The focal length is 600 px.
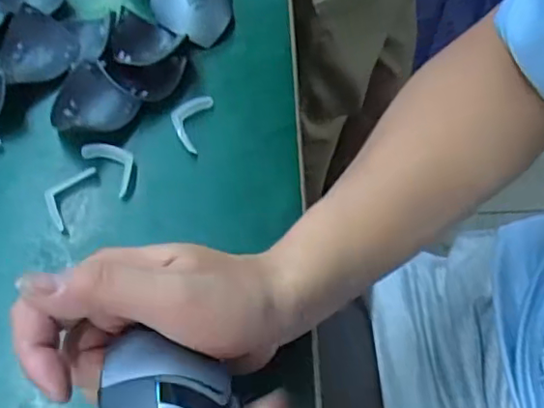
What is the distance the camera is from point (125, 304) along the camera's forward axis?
0.244m

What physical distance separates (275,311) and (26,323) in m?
0.110

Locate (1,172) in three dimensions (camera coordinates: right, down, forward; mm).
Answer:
(-187, -22, 410)

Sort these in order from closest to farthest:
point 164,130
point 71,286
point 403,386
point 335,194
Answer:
1. point 71,286
2. point 335,194
3. point 164,130
4. point 403,386

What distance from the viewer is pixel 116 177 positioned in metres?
0.406

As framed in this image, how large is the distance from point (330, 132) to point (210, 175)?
1.372ft

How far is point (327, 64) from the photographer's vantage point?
64.6 centimetres

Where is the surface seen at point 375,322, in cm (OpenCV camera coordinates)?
(8.1, 9.3, 47.4)

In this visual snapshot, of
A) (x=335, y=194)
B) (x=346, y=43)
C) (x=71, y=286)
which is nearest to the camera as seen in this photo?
(x=71, y=286)

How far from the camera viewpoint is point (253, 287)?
27.5cm

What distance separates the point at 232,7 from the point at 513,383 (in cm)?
34.2

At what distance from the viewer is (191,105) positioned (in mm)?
421

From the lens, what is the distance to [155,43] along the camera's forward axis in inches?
18.15

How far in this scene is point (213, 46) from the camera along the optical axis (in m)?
0.455

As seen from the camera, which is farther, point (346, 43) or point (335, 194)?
point (346, 43)

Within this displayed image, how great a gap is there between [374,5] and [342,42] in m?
0.049

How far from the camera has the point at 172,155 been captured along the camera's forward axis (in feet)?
1.335

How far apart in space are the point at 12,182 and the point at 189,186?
4.77 inches

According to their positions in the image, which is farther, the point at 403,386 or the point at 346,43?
the point at 346,43

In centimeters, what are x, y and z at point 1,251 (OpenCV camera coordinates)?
(-17.3, 3.0, 38.0)

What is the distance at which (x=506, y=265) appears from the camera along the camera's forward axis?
46.6 cm

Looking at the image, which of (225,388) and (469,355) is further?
(469,355)

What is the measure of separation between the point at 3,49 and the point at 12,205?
14.3 centimetres
